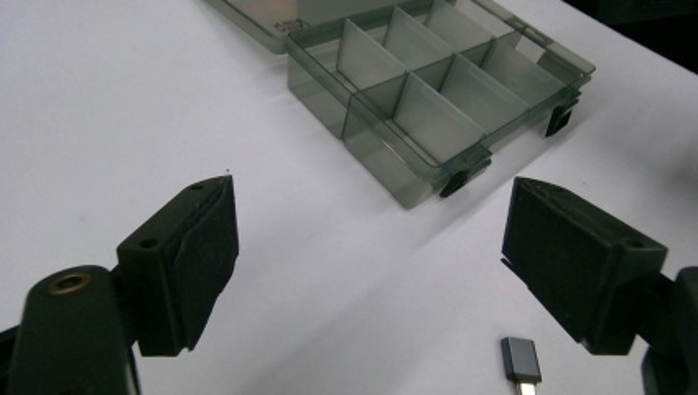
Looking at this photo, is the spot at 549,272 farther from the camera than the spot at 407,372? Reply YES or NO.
NO
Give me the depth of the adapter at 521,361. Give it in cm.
approximately 16.2 cm
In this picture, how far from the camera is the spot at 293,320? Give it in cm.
approximately 16.1 cm
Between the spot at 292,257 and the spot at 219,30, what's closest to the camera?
the spot at 292,257
